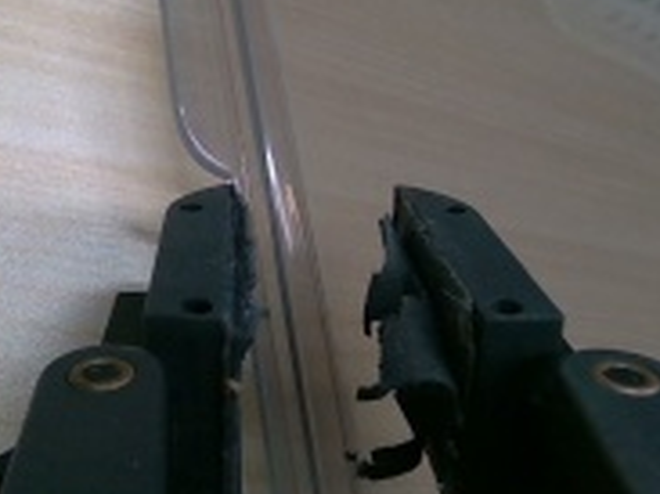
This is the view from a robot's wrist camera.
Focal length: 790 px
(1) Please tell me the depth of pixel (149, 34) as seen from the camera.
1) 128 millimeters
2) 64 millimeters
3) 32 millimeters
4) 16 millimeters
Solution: 1)
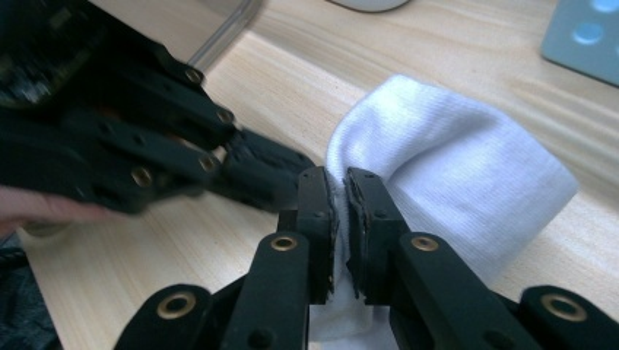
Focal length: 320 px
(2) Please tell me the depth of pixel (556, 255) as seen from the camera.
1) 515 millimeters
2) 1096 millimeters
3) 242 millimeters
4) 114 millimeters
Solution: 4)
